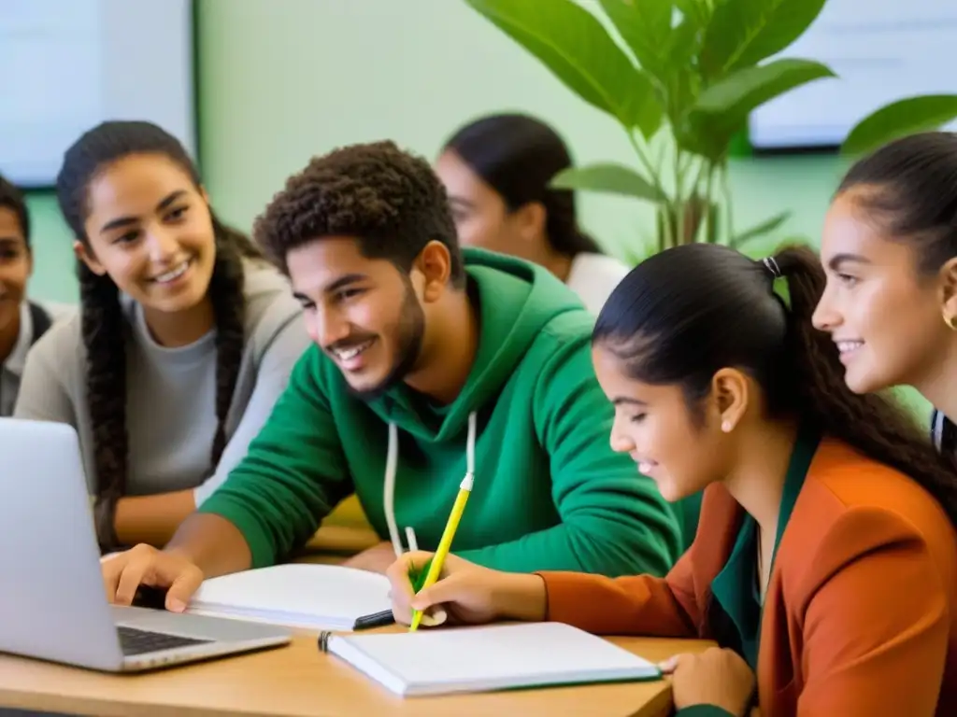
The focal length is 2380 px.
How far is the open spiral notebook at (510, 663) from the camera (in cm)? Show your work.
Edge pixels: (320, 638), (660, 676)
Real span parallel to the image plane ≈ 28.1 cm
Span in the image = √((660 - 320)² + (676 - 638)²) = 342 px
Depth = focal length · real span / span in the image = 2380 · 28.1 / 342 = 195.5 cm
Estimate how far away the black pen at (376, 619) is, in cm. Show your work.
Edge pixels: (352, 628), (394, 616)
Real span parallel to the image plane ≈ 3.8 cm
Span in the image = √((394 - 352)² + (628 - 616)²) = 44 px
Depth = focal length · real span / span in the image = 2380 · 3.8 / 44 = 205.5 cm
